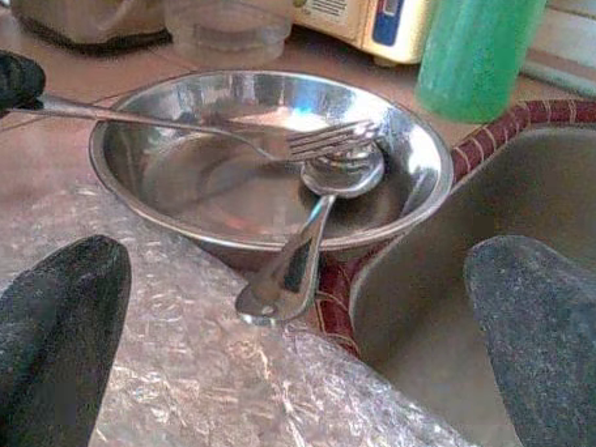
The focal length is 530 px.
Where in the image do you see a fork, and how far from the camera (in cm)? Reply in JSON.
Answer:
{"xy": [238, 133], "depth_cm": 29.2}

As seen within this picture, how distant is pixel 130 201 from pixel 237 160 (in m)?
0.098

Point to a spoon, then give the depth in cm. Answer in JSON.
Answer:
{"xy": [305, 250], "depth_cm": 18.6}

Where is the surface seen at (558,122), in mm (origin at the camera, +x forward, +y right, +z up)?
(383, 185, 72)

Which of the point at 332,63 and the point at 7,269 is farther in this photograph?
the point at 332,63

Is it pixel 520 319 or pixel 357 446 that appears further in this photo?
pixel 357 446

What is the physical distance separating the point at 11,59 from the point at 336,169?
15.6 centimetres

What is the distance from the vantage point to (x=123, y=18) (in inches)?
14.38

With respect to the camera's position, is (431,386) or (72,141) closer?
(72,141)

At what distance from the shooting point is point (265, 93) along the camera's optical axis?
0.307 m

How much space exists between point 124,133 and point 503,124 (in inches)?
9.71

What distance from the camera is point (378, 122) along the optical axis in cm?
28.7

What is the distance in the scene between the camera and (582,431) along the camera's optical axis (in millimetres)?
69

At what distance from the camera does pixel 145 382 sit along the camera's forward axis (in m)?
0.146

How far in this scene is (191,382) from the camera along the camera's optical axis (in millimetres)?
147

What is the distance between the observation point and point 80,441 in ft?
0.240

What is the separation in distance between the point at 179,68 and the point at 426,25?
17.3cm

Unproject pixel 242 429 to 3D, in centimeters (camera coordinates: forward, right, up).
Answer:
(13.7, -1.5, -5.5)

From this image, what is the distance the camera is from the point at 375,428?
0.463 feet
